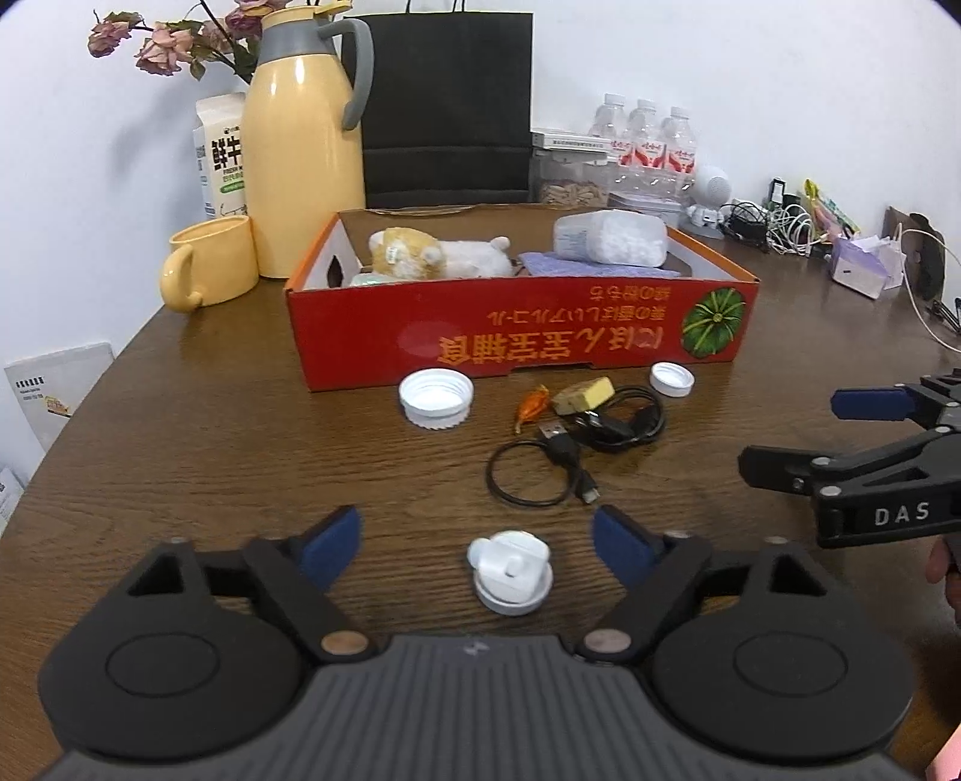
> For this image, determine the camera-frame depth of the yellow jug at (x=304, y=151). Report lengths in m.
approximately 0.379 meters
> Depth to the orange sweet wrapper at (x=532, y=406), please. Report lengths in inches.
approximately 9.9 inches
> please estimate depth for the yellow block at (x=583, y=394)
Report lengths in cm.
approximately 23.4 centimeters
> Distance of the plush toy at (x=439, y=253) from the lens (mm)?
approximately 306 millimeters
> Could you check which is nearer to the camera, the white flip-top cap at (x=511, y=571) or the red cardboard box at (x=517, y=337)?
the white flip-top cap
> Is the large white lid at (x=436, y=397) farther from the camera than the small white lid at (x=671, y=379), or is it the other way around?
the small white lid
